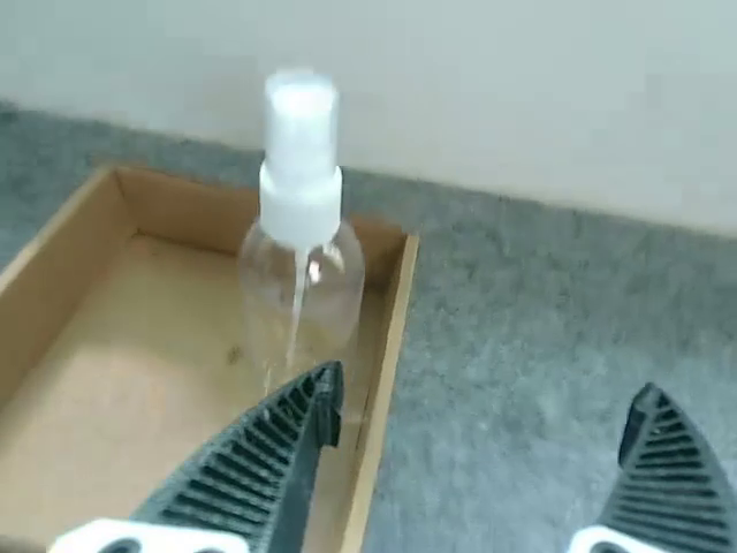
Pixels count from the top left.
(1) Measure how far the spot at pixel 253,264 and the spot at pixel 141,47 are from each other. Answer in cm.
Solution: 22.1
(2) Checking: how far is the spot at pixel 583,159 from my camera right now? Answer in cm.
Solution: 31.4
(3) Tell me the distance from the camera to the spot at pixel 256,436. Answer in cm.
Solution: 9.7
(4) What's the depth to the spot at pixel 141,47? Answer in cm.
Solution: 30.4
